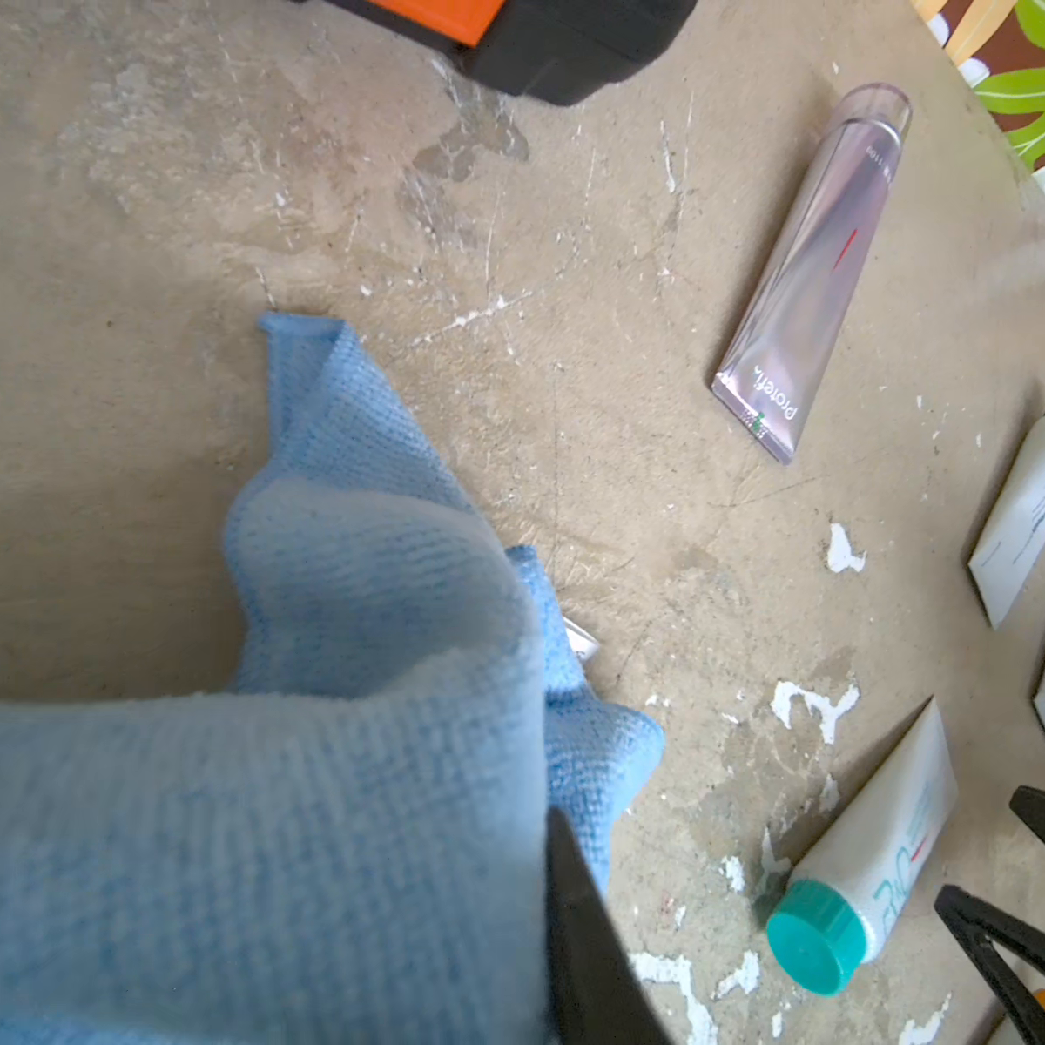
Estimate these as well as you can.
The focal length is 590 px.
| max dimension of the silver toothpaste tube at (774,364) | 16.1cm |
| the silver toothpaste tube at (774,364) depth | 23.4cm |
